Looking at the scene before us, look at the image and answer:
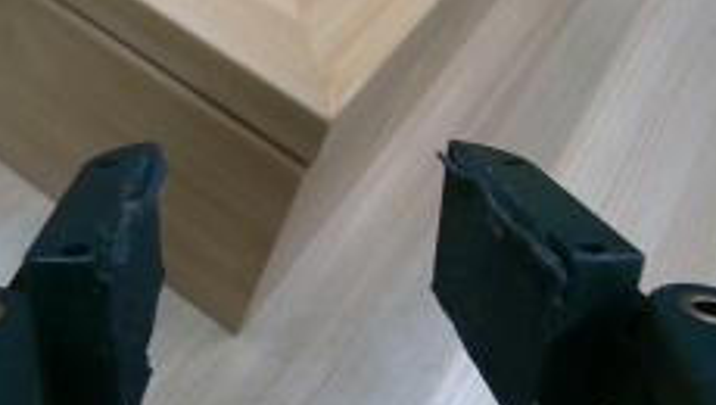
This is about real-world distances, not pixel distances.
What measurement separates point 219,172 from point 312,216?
4.1 cm

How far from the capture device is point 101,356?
76 mm

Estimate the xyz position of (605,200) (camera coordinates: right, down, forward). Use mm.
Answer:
(78, 0, 231)

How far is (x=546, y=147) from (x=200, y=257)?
0.436 feet

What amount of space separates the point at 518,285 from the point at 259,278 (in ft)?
0.225

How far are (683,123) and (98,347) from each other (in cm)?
24.2

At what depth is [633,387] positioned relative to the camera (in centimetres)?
8.0

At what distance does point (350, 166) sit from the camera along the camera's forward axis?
6.39 inches

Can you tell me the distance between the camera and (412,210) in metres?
0.206

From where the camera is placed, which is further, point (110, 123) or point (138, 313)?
point (110, 123)

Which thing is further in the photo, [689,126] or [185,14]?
[689,126]

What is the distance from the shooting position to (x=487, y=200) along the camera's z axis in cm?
9.6

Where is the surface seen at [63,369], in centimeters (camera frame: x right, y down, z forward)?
(-3.5, 2.0, 7.6)

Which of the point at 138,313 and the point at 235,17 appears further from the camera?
the point at 235,17

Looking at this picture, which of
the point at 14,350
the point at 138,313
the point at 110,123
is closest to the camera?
the point at 14,350

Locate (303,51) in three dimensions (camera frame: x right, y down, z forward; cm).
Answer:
(-0.9, -2.4, 11.0)

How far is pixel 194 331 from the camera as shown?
166 millimetres

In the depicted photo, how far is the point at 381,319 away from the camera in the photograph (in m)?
0.183

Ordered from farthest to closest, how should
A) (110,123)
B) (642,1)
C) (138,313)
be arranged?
(642,1), (110,123), (138,313)

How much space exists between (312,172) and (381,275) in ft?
0.257

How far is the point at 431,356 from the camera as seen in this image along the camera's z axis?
0.182 metres

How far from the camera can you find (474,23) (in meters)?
0.234

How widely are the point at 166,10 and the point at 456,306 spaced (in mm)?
65
